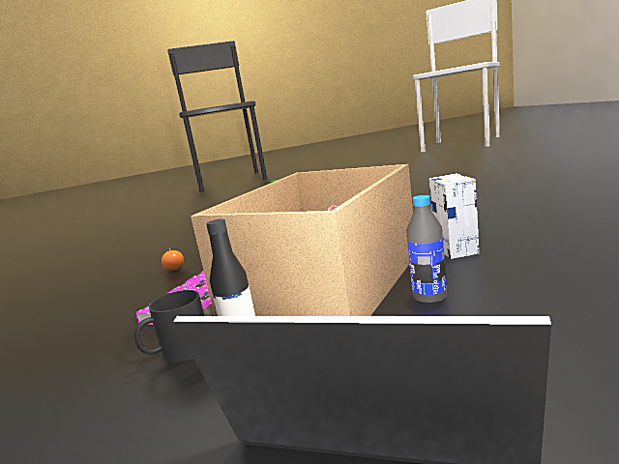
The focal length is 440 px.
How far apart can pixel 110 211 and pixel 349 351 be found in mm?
2329

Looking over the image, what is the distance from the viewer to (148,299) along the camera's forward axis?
1.054 m

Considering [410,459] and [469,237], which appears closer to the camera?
[410,459]

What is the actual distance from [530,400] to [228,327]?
0.272 m

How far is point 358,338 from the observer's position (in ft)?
1.246

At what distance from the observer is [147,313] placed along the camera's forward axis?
906 mm

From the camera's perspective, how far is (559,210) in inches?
47.80

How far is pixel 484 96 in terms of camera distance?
2464mm

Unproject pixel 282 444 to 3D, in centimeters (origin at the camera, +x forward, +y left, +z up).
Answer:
(51.4, 3.1, -24.8)

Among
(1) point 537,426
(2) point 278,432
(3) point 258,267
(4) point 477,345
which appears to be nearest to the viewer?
(4) point 477,345

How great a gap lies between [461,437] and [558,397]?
0.608ft

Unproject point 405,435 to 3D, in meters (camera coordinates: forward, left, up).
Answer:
(0.445, -0.098, -0.206)

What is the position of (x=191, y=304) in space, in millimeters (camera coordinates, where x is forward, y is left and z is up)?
(740, 200, -121)

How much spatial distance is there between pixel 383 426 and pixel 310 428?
0.273 feet

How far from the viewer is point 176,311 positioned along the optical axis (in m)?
0.726

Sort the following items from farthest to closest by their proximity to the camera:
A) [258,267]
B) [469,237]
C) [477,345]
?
[469,237]
[258,267]
[477,345]

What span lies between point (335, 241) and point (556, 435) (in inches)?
14.71

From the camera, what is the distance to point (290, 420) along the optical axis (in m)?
0.481

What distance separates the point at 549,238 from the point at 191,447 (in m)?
0.892

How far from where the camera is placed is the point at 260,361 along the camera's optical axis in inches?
16.99

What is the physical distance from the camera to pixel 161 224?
1861 mm

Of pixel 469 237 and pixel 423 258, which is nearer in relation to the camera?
pixel 423 258
